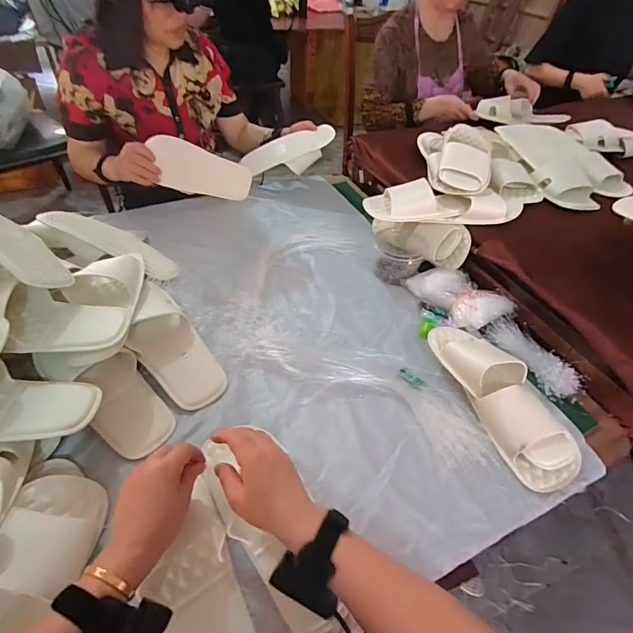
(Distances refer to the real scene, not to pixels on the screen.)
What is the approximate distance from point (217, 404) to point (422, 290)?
445 millimetres

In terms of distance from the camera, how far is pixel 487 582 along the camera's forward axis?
1056 millimetres

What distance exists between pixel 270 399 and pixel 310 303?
0.755 ft

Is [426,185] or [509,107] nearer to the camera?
[426,185]

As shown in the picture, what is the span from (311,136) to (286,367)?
65.6 cm

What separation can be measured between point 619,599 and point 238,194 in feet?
4.869

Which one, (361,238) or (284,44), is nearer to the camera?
(361,238)

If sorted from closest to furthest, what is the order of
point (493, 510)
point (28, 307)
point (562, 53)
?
point (493, 510) < point (28, 307) < point (562, 53)

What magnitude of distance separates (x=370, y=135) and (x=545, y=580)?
128.1 cm

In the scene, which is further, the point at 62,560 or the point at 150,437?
the point at 150,437

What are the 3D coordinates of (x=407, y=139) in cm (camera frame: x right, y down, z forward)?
(24.5, -47.7, 107.2)

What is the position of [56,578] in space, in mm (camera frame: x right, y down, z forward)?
(-279, 281, 424)

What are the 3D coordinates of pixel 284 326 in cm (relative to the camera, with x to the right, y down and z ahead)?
(-5.8, 1.8, 71.6)

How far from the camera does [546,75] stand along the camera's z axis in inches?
64.73

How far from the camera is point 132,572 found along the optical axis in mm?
359

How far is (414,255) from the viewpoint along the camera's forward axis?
816 mm

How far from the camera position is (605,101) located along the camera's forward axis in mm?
1554

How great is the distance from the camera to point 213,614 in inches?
17.00

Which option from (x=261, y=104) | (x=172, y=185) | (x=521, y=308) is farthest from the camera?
(x=261, y=104)

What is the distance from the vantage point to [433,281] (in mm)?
784

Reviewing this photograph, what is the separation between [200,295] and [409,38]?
43.77 inches

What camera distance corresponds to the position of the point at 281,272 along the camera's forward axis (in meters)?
0.829

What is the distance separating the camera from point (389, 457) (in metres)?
0.568
